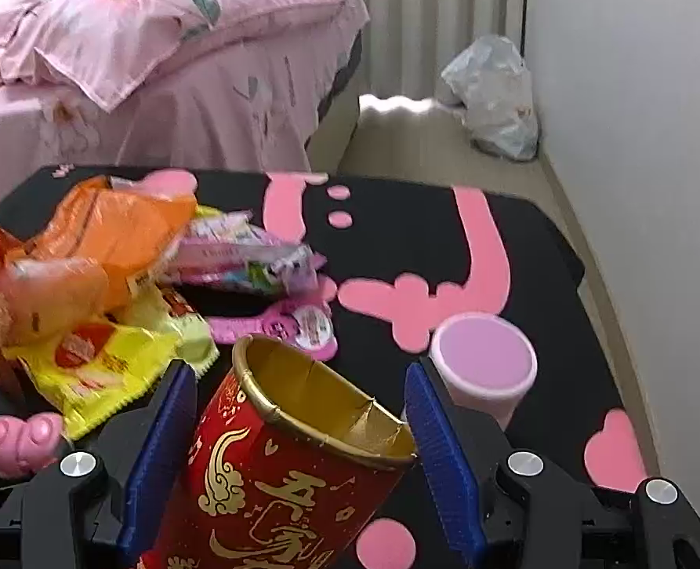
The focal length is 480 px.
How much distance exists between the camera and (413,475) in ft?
0.742

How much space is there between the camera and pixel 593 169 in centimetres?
117.9

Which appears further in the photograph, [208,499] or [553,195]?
[553,195]

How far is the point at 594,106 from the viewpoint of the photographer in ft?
3.755

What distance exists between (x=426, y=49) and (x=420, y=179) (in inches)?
33.17

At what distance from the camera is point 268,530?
0.313ft

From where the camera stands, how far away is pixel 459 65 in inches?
64.72

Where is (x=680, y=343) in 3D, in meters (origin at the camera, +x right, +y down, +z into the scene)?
(0.598, 0.115, 0.721)

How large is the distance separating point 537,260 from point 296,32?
1.972 ft

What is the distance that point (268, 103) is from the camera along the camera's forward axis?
65.2 cm

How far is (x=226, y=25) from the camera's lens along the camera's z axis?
1.680 feet

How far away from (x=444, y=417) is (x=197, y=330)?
0.595 feet

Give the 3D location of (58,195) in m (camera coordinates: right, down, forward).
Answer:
(-0.279, -0.083, 0.400)

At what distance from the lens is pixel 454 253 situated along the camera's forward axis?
1.222ft

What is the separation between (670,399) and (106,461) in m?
0.931

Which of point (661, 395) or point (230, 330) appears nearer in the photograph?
point (230, 330)

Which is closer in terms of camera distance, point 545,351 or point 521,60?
point 545,351

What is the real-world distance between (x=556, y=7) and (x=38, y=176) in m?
1.653

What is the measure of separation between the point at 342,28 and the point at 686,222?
0.935 m

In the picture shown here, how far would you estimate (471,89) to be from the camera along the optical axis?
157.9 centimetres

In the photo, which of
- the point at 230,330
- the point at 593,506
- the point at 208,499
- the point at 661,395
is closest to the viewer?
the point at 593,506

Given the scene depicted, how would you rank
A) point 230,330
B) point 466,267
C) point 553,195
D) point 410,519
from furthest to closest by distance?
point 553,195 → point 466,267 → point 230,330 → point 410,519

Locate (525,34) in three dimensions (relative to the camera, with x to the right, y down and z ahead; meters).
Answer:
(0.798, -1.070, 1.825)
